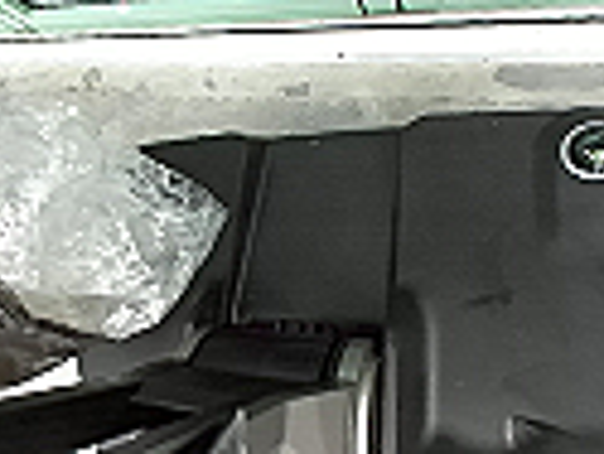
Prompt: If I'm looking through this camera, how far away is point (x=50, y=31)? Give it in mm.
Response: Around 1064 millimetres.

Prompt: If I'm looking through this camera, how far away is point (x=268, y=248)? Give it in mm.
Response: Around 519 millimetres.

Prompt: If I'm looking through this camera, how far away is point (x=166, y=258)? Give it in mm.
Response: Around 430 millimetres.

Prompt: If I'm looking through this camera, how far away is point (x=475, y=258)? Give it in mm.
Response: Around 399 millimetres.

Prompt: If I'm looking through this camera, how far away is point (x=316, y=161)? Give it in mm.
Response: Around 542 millimetres.

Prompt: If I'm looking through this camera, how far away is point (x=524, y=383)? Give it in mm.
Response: Around 359 millimetres.

